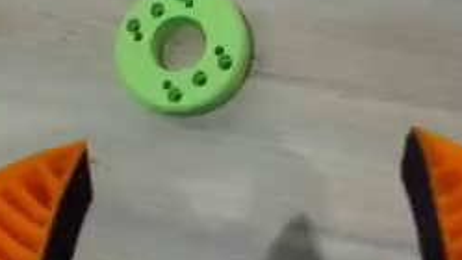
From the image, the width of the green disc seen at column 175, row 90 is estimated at 0.087 m.
